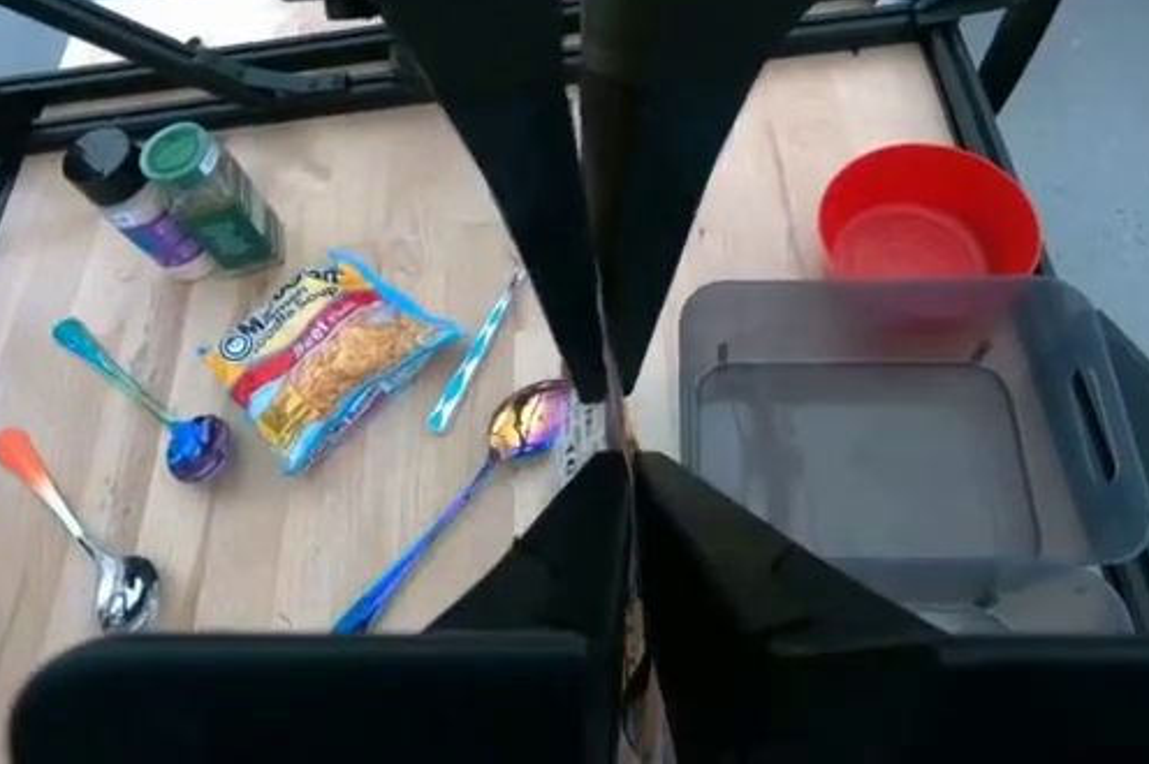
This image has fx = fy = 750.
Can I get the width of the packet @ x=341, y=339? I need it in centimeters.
11.9 centimeters
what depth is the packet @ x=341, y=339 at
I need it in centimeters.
44.2 centimeters
